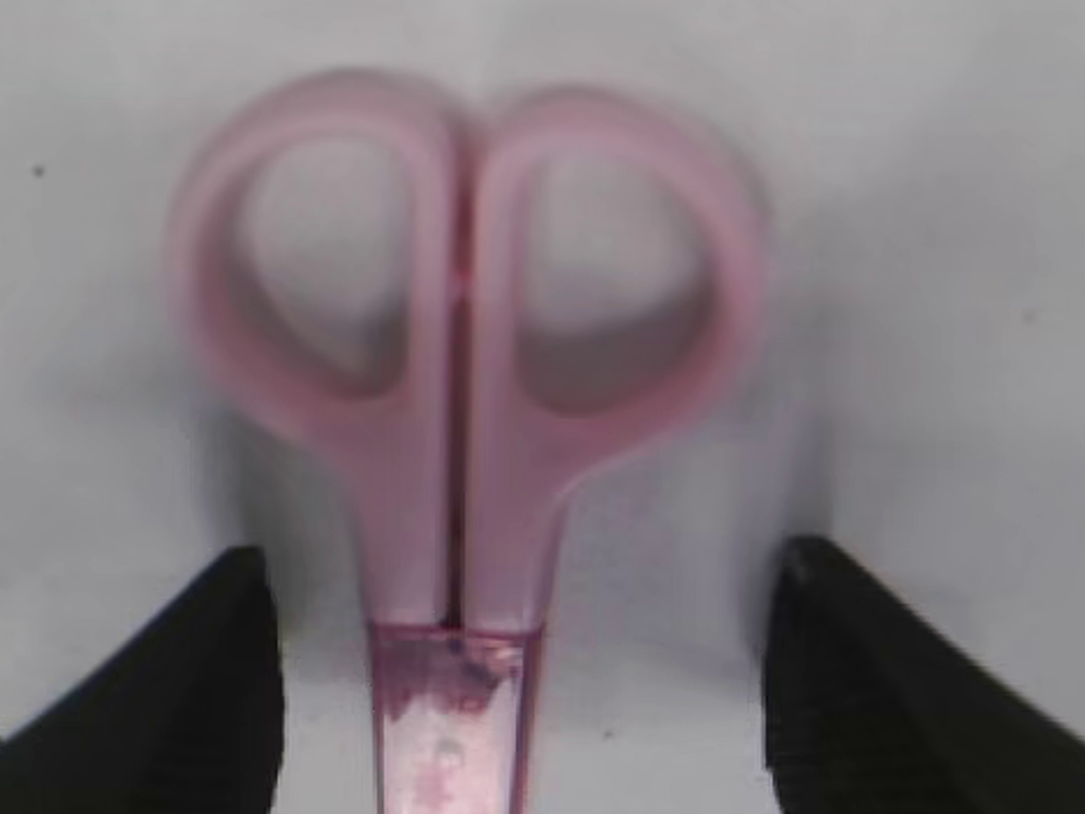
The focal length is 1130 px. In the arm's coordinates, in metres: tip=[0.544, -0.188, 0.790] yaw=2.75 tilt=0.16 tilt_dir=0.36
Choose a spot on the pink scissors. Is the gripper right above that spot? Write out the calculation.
Pink scissors: at (466, 454)
Going straight down, the gripper lands at: (517, 577)
Error right in the picture ≈ -0.006 m
Error up in the picture ≈ 0.016 m
Picture right, in the arm's axes = (cos(yaw), sin(yaw)) = (cos(2.75), sin(2.75)) = (-0.924, 0.382)
Picture up, in the arm's axes = (-sin(yaw), cos(yaw)) = (-0.382, -0.924)
Move = error right · picture right + error up · picture up = -0.006 · (-0.924, 0.382) + 0.016 · (-0.382, -0.924) = (-0.001, -0.017) m
Target = tip + move = (0.544, -0.188) + (-0.001, -0.017) = (0.543, -0.205) m
Distance to move = √((-0.001)² + (-0.017)²) = 0.017 m
Lined up (within 0.02 m)? 0.017 < 0.02, so yes
